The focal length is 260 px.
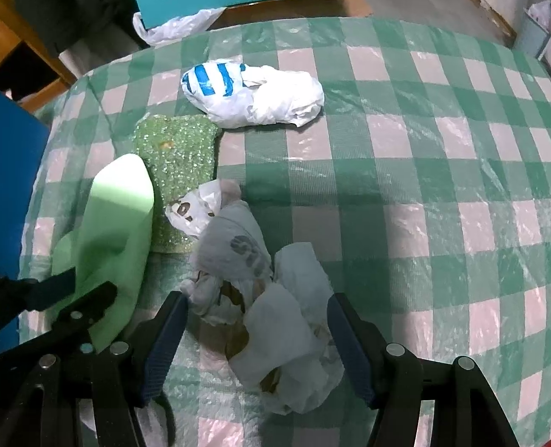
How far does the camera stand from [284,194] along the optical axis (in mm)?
170

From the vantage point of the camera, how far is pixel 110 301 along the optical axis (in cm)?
14.2

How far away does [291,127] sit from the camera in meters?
0.180

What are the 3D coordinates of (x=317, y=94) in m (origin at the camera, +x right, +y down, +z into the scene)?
(0.028, -0.081, 0.151)

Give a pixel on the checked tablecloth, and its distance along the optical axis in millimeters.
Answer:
[437,220], 152 millimeters

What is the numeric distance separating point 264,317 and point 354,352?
0.145ft

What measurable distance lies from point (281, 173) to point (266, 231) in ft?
0.134

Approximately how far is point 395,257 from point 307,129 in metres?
0.106

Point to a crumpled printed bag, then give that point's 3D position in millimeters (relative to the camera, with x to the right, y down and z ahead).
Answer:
(267,309), at (-3, 38, 111)

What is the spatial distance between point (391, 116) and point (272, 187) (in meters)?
0.106

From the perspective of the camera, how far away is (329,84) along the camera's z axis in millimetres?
181

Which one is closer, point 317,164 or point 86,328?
point 86,328

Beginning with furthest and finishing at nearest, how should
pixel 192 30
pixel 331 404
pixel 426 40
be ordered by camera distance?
pixel 192 30 > pixel 426 40 > pixel 331 404

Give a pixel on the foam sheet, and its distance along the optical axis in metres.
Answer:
(118, 220), 0.155 metres

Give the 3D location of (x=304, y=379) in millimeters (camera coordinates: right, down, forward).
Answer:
(15, 75, 110)

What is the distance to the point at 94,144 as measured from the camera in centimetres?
18.9

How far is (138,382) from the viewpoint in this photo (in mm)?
58

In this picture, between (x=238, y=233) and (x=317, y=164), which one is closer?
(x=238, y=233)

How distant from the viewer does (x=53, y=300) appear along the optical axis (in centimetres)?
12.1

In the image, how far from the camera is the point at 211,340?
14.8 centimetres
